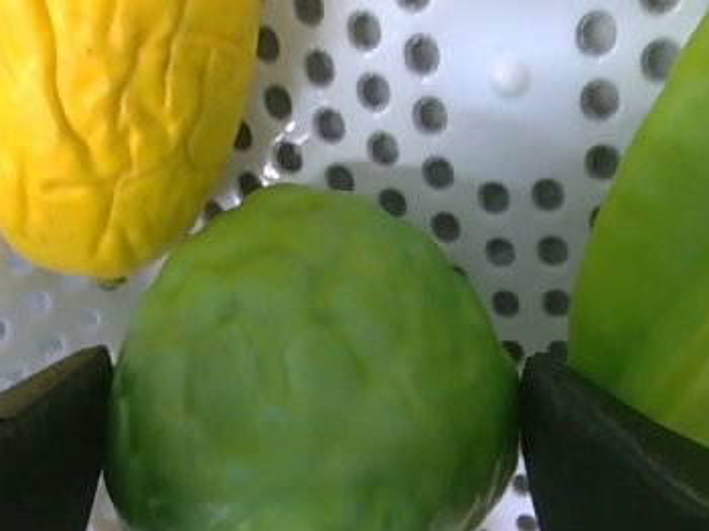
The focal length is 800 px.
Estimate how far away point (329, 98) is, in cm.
16.2
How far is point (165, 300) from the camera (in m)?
0.129
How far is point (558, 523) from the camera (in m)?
0.120
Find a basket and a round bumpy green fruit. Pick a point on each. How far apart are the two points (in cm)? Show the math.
Basket: at (470, 37), depth ≈ 14.8 cm
Round bumpy green fruit: at (312, 442), depth ≈ 11.3 cm
Gap in the image plane ≈ 7.3 cm
Depth gap = 14.8 - 11.3 = 3.5 cm
Distance = sqrt(gap in the image plane^2 + depth gap^2) = sqrt(7.3^2 + 3.5^2) = 8.1 cm
